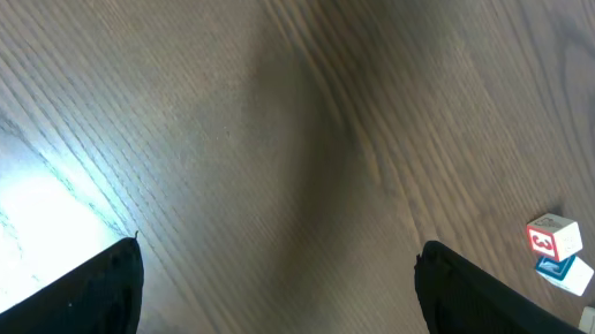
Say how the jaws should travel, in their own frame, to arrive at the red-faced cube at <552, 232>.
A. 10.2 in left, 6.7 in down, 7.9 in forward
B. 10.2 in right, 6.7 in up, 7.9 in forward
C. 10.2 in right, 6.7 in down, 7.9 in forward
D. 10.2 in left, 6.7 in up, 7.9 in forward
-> C. 10.2 in right, 6.7 in down, 7.9 in forward
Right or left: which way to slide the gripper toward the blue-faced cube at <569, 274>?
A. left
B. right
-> B. right
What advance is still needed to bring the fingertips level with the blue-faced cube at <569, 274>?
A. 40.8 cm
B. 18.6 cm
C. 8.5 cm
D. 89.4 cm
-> B. 18.6 cm
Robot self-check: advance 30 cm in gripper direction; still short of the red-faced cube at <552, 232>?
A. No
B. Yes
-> A. No
